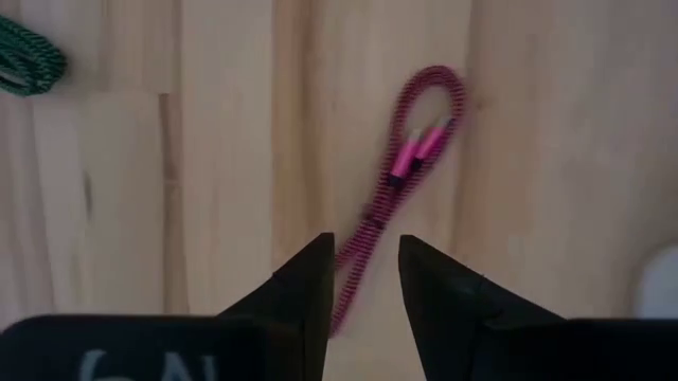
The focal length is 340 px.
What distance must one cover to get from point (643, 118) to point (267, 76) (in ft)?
0.629

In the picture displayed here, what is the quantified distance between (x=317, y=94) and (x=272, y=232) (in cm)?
7.2

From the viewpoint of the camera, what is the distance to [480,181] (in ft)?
0.579

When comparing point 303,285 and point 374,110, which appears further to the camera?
point 374,110

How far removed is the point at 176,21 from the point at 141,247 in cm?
11.2

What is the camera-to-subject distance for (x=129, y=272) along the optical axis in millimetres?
177

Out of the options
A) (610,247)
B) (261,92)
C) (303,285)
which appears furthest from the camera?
(610,247)

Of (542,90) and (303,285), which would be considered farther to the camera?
(542,90)

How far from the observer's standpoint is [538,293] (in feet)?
0.621

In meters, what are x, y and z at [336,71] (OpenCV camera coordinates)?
(-0.002, -0.059, 0.164)

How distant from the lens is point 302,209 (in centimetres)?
17.5

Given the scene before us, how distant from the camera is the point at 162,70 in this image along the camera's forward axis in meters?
0.161

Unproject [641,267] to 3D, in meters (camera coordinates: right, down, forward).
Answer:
(0.166, 0.041, 0.188)

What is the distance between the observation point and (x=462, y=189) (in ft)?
0.580

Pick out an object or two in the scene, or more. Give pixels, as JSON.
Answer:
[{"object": "magenta cable", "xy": [408, 159]}]

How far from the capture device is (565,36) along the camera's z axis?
0.543 ft

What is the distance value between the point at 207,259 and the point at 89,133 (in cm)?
8.3

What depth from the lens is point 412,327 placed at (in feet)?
0.308
